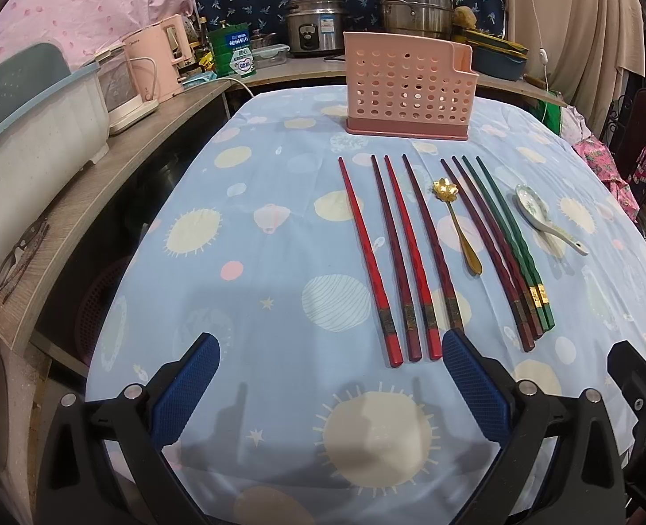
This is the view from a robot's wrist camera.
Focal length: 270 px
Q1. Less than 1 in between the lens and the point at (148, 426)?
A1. no

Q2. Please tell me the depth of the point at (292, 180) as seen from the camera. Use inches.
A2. about 11.2 in

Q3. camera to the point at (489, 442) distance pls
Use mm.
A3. about 113 mm

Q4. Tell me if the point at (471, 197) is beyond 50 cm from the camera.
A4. no

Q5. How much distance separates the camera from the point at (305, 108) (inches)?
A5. about 16.8 in

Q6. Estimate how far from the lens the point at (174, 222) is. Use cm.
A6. about 26.2 cm

